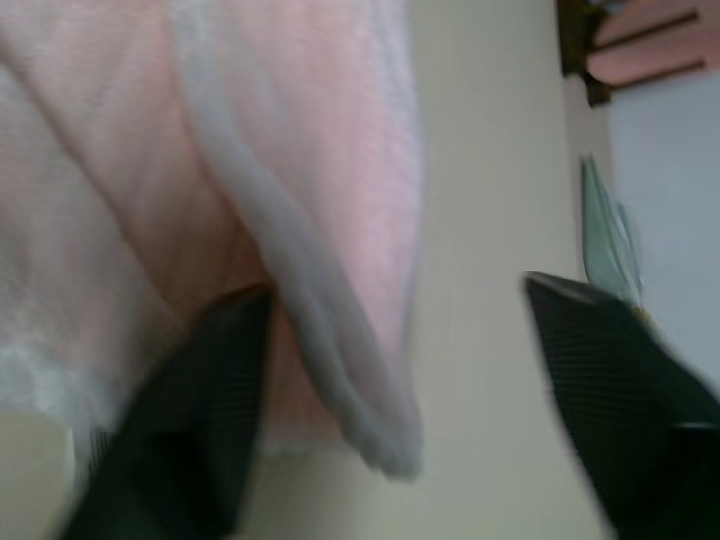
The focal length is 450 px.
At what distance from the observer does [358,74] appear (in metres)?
0.16

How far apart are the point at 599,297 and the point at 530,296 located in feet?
0.08

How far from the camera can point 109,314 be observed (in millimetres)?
77

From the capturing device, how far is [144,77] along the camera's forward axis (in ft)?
0.29

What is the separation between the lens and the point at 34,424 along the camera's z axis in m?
0.07

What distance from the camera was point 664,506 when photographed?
6.2cm

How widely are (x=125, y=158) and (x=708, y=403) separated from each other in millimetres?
104

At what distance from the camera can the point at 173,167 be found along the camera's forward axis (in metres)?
0.09

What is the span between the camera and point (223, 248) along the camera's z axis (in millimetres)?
98

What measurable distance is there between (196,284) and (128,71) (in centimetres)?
4.5

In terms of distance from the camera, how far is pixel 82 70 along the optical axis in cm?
8.1

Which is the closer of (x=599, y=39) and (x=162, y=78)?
(x=162, y=78)

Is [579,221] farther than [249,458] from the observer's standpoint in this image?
Yes

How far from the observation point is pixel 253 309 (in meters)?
0.08

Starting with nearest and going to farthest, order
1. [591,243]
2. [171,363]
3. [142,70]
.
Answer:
1. [171,363]
2. [142,70]
3. [591,243]

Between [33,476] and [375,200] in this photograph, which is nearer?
[33,476]

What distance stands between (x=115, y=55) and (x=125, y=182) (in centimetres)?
2.6

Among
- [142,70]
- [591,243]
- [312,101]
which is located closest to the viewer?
[142,70]

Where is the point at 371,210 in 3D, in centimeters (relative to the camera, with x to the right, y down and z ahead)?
(0.6, -2.1, 15.6)

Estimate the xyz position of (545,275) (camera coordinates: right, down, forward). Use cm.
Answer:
(4.4, 0.1, 10.2)

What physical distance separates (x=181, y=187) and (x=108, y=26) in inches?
1.30

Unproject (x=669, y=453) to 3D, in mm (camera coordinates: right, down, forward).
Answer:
(44, 26, 61)

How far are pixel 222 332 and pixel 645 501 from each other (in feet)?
0.22
